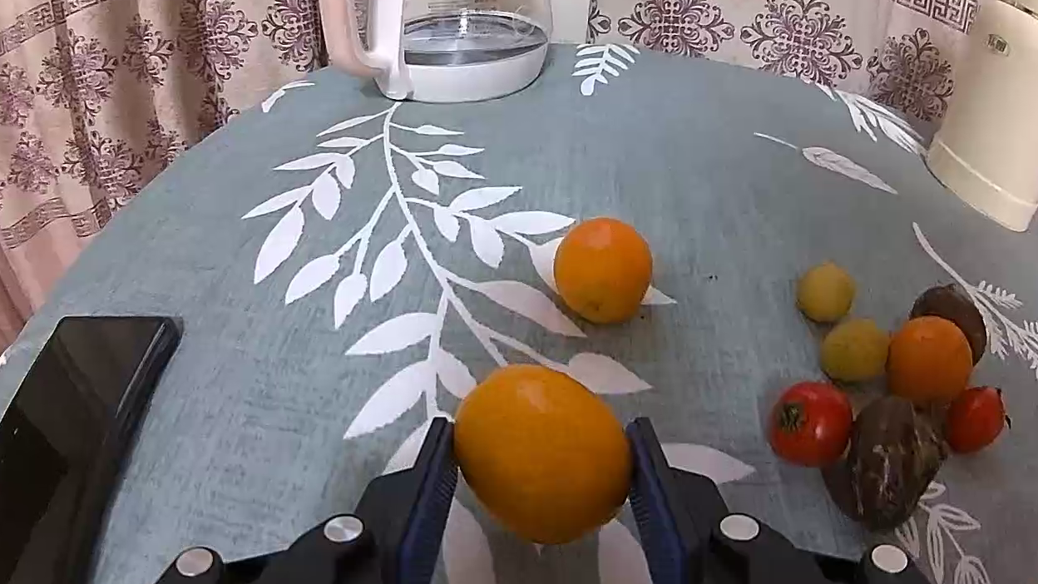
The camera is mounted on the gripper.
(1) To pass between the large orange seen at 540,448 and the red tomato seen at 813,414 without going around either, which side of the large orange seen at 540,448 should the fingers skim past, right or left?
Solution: right
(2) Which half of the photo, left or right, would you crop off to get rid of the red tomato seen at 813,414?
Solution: right
